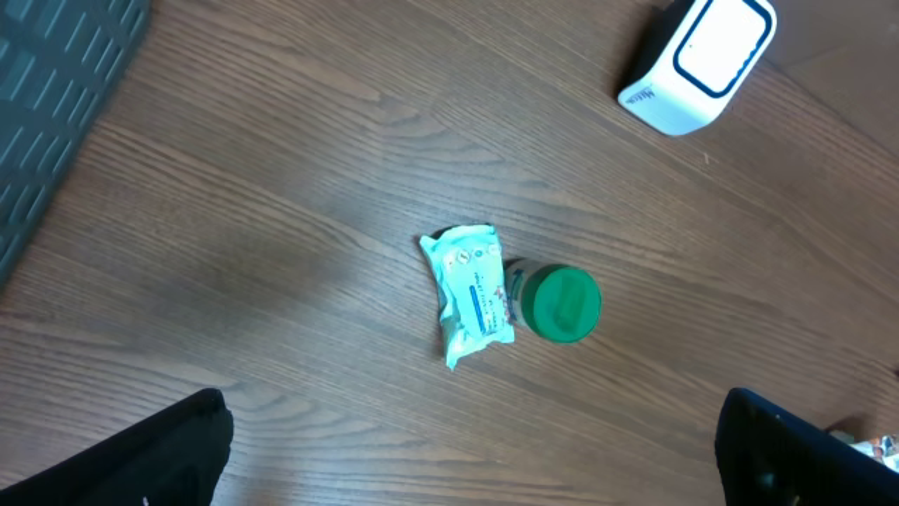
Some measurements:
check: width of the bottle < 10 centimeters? yes
